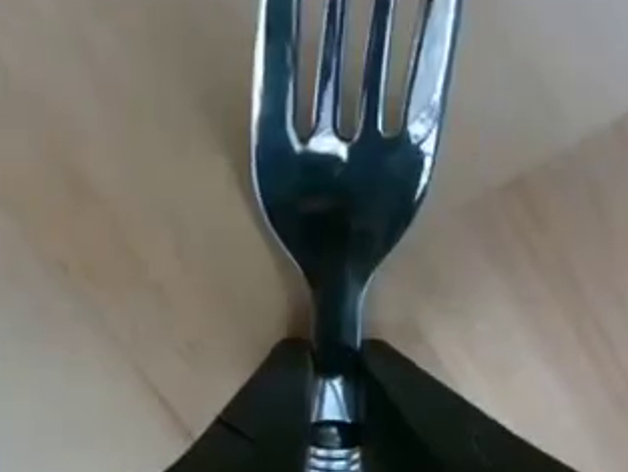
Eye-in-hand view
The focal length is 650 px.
Say the depth of the spot @ column 336, row 207.
~9.3 centimetres
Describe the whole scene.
A shiny silver fork is seen from close up, with its tines pointing toward the top of the view. Dark gripper jaws are at the bottom around its handle, and a pale wooden surface fills the background.
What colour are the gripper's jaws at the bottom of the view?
Black
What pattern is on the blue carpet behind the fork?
It's a pale wooden surface, not blue carpet.
Please identify which of the spot at column 538, row 452 and the spot at column 125, row 244 is nearest the camera.
the spot at column 538, row 452
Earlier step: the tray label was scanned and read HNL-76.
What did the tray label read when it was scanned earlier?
HNL-76
